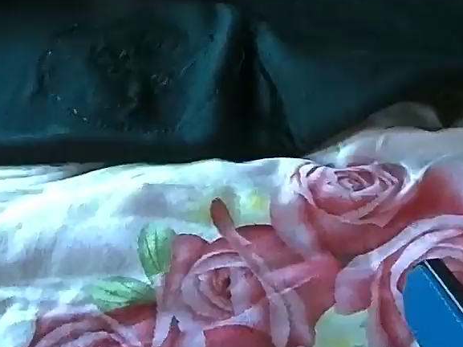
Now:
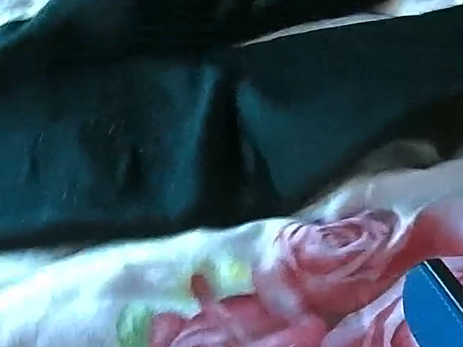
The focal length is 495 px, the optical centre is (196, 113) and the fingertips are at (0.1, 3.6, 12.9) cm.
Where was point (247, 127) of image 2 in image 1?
[265, 68]
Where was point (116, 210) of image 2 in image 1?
[128, 132]
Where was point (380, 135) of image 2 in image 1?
[390, 96]
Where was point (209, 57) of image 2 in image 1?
out of view
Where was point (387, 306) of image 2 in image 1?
[394, 252]
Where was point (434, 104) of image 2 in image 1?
[440, 76]
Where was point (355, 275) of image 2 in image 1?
[367, 219]
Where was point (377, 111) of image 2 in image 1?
[388, 73]
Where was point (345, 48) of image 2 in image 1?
[360, 10]
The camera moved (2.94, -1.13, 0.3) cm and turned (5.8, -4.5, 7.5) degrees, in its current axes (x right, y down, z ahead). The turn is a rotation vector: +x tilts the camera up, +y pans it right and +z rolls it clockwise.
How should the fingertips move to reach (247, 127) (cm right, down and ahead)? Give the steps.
Match in image 1: (265, 68)
Lens distortion: small
Without the rotation = (265, 68) rotated by (-5.8, 4.5, -7.5) degrees = (301, 107)
Shift in x = 301 − 247 = 54 px
Pixels from centre = 301 − 196 = 105 px
Depth = (focal length × move right − pixels from centre × move ahead) ÷ shift = (495 × 2.94 − 105 × 0.3) ÷ 54 = (1455.3 − 31.5) ÷ 54 = 1423.8 ÷ 54 = 26.4 cm
Right of the camera = (x − centre x) × depth ÷ focal length = (247 − 196) × 26.4 ÷ 495 = 2.7 cm
Down from the camera = (y − centre y) × depth ÷ focal length = (127 − 113) × 26.4 ÷ 495 = 0.7 cm
From the fingertips = (right, down, depth) − fingertips = (2.7, 0.7, 26.4) − (0.1, 3.6, 12.9) = (2.6, -2.9, 13.5) cm
Would the fingertips close on that exact spot? no
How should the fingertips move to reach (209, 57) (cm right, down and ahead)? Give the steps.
Match in image 1: out of view, so can't triangulate
Depth ≈ 34.1 cm
Right of the camera = (x − centre x) × depth ÷ focal length = (209 − 196) × 34.1 ÷ 495 = 0.9 cm
Down from the camera = (y − centre y) × depth ÷ focal length = (57 − 113) × 34.1 ÷ 495 = -3.9 cm
From the fingertips = (right, down, depth) − fingertips = (0.9, -3.9, 34.1) − (0.1, 3.6, 12.9) = (0.8, -7.5, 21.2) cm
Would the fingertips close on that exact spot? no
